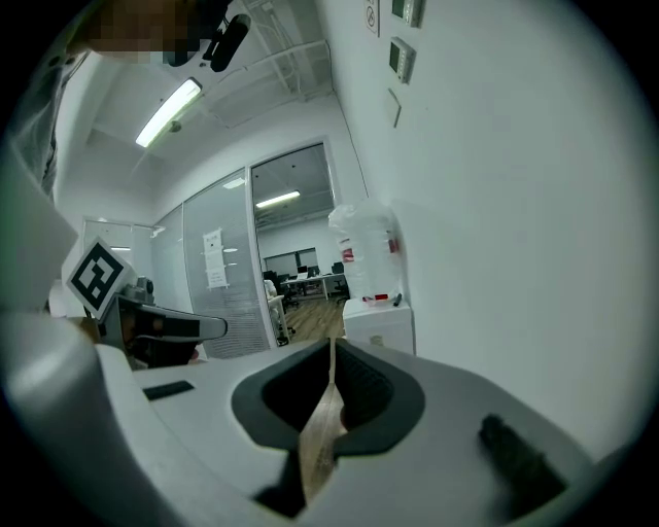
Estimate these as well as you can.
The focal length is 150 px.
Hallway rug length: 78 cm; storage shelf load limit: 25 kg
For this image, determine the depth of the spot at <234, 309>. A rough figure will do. 1.6 m
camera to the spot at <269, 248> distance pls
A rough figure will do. 5.0 m
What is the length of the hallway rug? 78 cm
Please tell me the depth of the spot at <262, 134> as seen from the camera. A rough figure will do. 1.5 m
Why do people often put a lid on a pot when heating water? A lid keeps heat in, so the water boils faster.
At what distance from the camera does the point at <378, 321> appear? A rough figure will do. 0.6 m
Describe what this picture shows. A fisheye view of a white-walled office shows dark gripper jaws around a thin, pale brown piece, with a black-and-white square marker on the left and a doorway to a room with desks behind.
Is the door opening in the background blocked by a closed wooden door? No, it isn't.
